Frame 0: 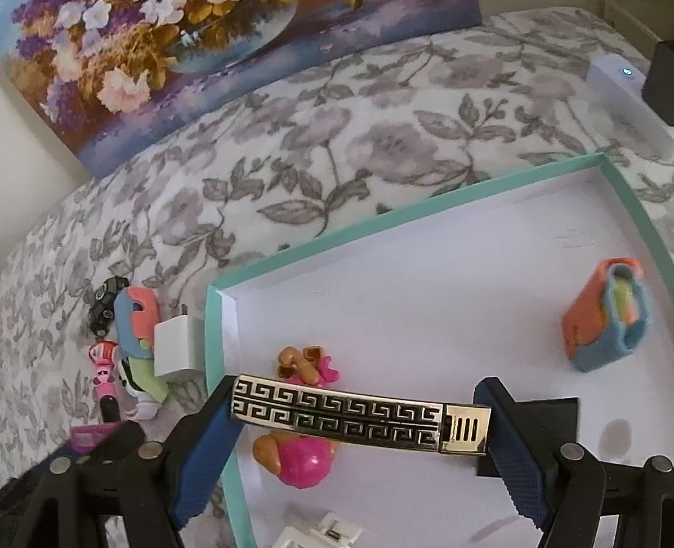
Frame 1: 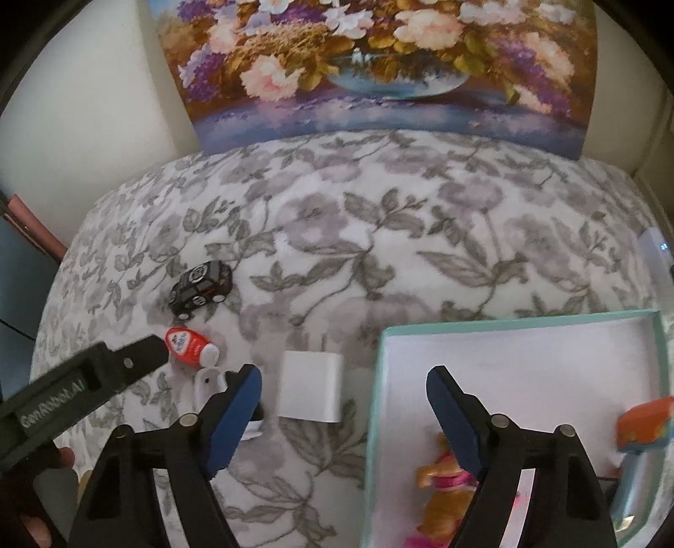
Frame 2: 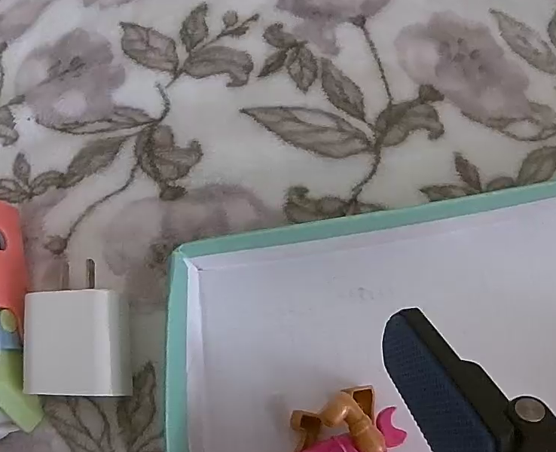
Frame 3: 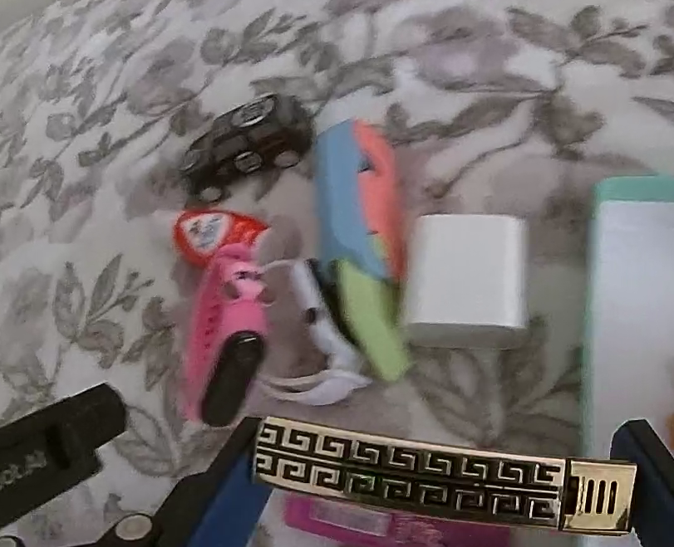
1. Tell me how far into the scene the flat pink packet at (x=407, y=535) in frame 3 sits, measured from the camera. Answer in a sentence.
The depth is 5.9 inches.
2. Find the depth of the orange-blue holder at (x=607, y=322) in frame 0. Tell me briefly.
Estimated at 4.3 inches.
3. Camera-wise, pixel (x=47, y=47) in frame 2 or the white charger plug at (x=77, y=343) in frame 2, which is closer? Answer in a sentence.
The white charger plug at (x=77, y=343) in frame 2 is the nearer one.
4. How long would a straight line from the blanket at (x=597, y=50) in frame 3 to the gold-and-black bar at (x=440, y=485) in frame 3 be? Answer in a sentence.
My estimate is 9.1 inches.
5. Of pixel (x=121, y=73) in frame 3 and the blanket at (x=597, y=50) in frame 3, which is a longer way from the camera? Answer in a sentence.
I'd go with pixel (x=121, y=73) in frame 3.
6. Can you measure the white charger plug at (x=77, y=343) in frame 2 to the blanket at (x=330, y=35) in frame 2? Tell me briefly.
Around 7.4 inches.
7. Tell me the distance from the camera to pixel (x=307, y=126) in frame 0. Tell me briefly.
Estimated at 12.1 inches.
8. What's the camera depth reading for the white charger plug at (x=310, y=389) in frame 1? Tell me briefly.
Somewhere near 5.7 inches.
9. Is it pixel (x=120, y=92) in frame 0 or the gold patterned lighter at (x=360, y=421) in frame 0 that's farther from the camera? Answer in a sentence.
It would be pixel (x=120, y=92) in frame 0.
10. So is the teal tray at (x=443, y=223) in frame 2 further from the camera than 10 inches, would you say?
No.
